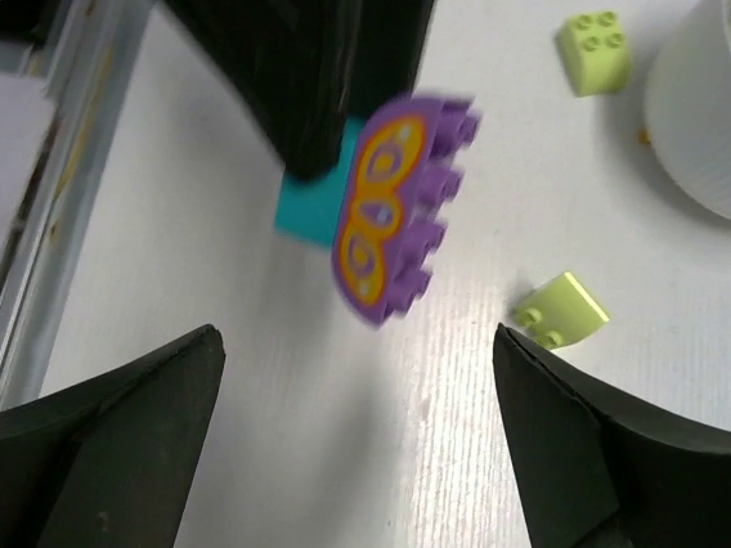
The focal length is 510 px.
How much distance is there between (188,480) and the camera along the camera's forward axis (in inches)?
4.94

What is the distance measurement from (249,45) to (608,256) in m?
0.256

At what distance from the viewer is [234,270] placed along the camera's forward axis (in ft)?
0.963

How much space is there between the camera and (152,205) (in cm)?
30.2

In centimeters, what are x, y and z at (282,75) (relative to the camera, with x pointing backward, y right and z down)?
(-11.8, -1.9, -4.6)

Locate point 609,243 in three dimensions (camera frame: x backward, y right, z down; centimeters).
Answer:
(-30.3, 14.9, -1.8)

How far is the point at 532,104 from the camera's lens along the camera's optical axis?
1.066 feet

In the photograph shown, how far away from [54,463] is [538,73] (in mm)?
342

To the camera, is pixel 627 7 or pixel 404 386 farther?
pixel 627 7

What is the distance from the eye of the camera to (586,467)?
84 millimetres

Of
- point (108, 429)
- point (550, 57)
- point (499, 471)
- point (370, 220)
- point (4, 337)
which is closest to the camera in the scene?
point (108, 429)

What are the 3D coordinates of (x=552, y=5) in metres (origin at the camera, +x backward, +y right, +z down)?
(-0.344, 0.129, -0.185)

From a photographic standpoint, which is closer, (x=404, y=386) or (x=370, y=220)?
(x=370, y=220)

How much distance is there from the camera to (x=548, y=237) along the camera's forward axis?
11.92 inches

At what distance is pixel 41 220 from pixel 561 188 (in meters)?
0.323

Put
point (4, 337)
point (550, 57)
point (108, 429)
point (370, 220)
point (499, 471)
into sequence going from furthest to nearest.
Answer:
point (550, 57)
point (4, 337)
point (499, 471)
point (370, 220)
point (108, 429)

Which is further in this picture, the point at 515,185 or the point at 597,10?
the point at 597,10

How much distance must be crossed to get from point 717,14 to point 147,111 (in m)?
0.316

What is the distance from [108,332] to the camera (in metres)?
0.283

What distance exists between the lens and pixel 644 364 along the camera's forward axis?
0.285 metres

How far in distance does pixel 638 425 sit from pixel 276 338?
22.7cm

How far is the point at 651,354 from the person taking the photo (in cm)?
28.6

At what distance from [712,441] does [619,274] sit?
255 millimetres
